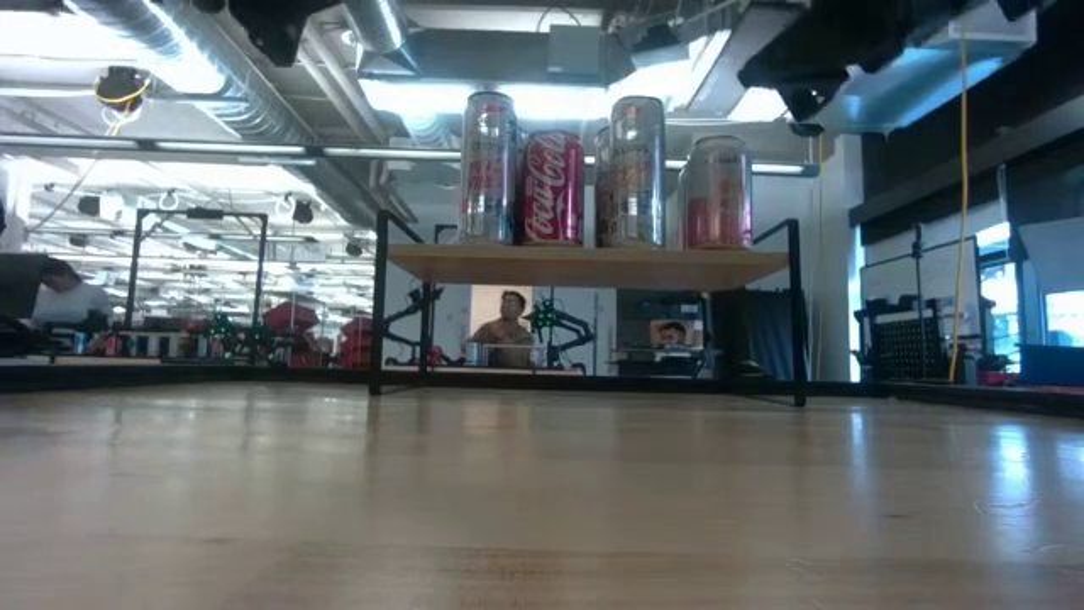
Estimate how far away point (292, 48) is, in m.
0.440
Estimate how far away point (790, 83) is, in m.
0.359
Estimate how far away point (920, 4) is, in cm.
33.4
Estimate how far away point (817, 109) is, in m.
0.412
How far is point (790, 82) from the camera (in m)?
0.356
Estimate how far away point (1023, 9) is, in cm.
37.4
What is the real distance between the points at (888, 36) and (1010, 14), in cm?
14.7
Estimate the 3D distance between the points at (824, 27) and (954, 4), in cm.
8.8
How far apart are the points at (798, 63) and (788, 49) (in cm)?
1.1
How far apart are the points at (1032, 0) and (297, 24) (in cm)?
52.6
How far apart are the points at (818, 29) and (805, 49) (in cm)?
1.6
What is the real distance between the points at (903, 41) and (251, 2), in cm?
42.6
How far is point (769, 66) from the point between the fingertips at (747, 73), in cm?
1.3
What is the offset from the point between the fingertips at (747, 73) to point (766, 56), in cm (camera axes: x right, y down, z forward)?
0.9, -0.7, -0.8
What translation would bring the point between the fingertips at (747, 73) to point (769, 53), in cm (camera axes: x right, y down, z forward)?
1.0, -0.9, -0.8
